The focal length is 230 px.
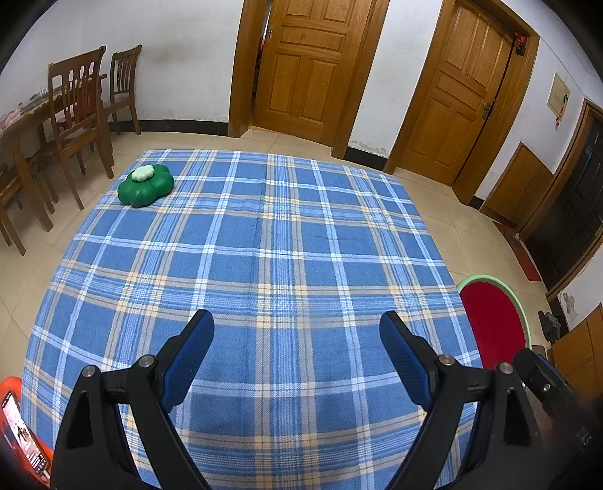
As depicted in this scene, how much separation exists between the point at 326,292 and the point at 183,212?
21.6cm

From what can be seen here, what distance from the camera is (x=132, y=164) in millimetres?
352

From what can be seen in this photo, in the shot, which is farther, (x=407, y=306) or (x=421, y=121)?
(x=421, y=121)

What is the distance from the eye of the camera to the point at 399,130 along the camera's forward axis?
59.40 inches

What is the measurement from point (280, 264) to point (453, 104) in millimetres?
2186

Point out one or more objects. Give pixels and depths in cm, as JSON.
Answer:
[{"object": "blue plaid tablecloth", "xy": [264, 244], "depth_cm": 27.4}]

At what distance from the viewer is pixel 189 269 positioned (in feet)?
0.762

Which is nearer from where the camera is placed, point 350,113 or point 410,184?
point 350,113

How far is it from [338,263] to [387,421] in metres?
0.187

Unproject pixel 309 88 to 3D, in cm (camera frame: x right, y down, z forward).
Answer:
(8.3, -133.6, 159.3)

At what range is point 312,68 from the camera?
4.763ft

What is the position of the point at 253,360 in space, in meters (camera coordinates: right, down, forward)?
(-0.040, 0.097, 0.183)

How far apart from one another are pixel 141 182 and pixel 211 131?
179.6 cm

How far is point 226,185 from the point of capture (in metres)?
0.341

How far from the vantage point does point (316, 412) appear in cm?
16.0

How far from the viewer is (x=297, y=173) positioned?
40.3 centimetres

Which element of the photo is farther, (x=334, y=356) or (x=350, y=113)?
(x=350, y=113)

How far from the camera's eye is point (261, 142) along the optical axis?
173.0 centimetres
